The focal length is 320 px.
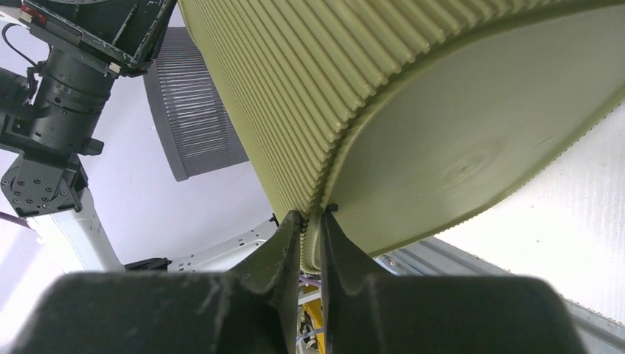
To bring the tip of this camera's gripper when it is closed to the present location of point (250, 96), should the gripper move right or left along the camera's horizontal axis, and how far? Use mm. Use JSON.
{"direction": "left", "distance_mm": 31}

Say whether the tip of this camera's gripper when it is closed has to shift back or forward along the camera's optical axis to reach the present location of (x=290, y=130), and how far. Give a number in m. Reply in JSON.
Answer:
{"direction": "back", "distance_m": 0.023}

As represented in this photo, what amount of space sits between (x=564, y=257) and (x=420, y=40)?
0.805 ft

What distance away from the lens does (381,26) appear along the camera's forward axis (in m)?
0.085

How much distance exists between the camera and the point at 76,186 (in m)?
0.367

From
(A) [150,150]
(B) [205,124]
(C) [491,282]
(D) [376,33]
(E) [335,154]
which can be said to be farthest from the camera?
(A) [150,150]

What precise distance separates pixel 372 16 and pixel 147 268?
573 millimetres

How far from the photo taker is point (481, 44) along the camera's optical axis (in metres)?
0.091

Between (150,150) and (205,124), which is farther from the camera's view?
(150,150)

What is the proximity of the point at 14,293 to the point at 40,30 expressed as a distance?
0.730 meters

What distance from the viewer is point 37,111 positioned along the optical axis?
1.035 feet

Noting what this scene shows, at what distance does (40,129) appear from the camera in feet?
1.053

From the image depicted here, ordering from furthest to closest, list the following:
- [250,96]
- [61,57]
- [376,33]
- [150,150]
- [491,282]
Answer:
1. [150,150]
2. [61,57]
3. [250,96]
4. [376,33]
5. [491,282]

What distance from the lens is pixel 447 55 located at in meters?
0.089

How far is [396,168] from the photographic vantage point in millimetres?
142

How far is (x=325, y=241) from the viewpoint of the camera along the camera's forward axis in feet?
0.346

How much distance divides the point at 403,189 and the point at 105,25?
316 mm

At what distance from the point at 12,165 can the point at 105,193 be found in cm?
43.8

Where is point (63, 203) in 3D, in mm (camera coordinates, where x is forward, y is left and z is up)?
(358, 286, -36)

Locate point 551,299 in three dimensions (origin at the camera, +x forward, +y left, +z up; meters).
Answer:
(0.032, -0.024, -0.013)

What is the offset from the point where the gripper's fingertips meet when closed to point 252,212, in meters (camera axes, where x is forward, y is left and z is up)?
(0.722, 0.168, -0.089)

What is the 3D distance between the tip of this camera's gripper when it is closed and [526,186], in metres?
0.202

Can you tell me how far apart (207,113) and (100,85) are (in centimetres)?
19.2

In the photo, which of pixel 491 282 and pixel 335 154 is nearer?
pixel 491 282

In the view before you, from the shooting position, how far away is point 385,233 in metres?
0.217

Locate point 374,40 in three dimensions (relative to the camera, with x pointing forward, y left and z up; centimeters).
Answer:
(8.6, -1.6, 3.5)
